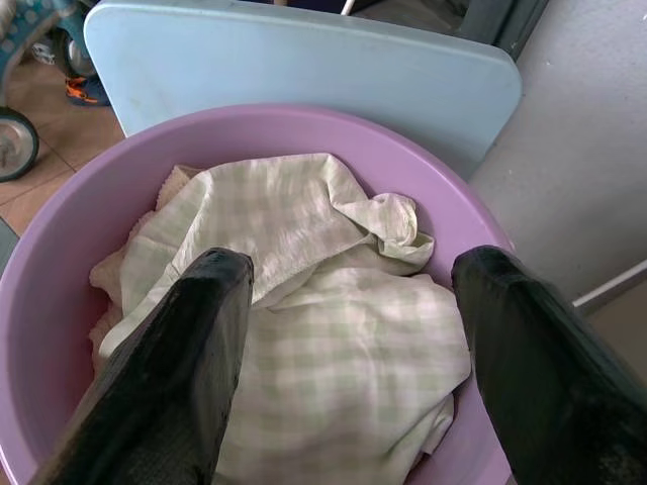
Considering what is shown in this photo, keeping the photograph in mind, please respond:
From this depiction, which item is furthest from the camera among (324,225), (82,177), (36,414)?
(324,225)

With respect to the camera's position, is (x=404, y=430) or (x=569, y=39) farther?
(x=569, y=39)

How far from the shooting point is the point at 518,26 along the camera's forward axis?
0.506 m

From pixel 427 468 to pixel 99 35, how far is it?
1.266 feet

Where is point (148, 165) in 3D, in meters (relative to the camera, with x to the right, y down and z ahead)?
(-0.130, -0.054, 0.304)

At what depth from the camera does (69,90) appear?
1083mm

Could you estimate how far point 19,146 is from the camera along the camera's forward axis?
93.6 cm

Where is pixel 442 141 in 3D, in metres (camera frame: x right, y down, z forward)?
(0.106, -0.086, 0.368)

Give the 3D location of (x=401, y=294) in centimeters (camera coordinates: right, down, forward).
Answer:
(5.5, 4.0, 29.0)

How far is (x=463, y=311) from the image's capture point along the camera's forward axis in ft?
0.340

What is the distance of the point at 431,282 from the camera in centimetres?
31.7

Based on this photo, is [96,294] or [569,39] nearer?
[96,294]

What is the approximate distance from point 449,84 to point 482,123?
0.165 ft

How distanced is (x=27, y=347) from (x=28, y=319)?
0.016 m

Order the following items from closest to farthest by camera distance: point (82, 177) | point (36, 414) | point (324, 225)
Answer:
point (36, 414)
point (82, 177)
point (324, 225)

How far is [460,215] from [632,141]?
1.368ft

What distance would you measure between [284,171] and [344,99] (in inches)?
3.12

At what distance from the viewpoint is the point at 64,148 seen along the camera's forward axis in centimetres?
102.6

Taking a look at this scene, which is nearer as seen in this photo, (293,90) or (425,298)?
(425,298)

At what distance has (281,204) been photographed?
1.082ft

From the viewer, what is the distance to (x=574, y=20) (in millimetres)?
509

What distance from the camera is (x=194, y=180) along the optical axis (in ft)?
1.024

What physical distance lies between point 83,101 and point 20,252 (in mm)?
1039
